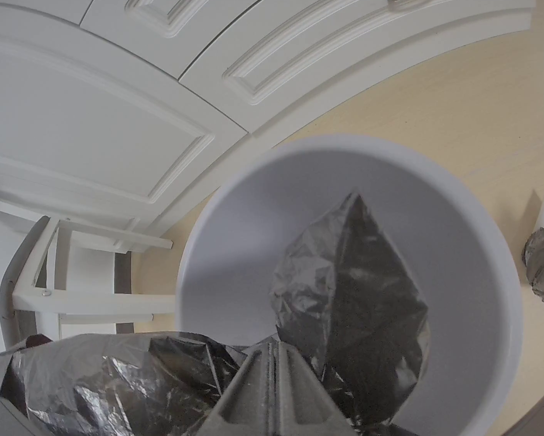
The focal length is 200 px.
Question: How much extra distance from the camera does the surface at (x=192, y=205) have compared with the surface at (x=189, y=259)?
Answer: ~45.6 centimeters

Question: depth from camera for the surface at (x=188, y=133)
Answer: ~38.0 centimeters

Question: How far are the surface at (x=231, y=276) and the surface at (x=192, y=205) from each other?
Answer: ~48.3 centimeters

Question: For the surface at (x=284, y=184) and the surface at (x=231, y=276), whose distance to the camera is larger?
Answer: The surface at (x=231, y=276)

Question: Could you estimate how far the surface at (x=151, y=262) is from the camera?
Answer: ~76.7 centimeters

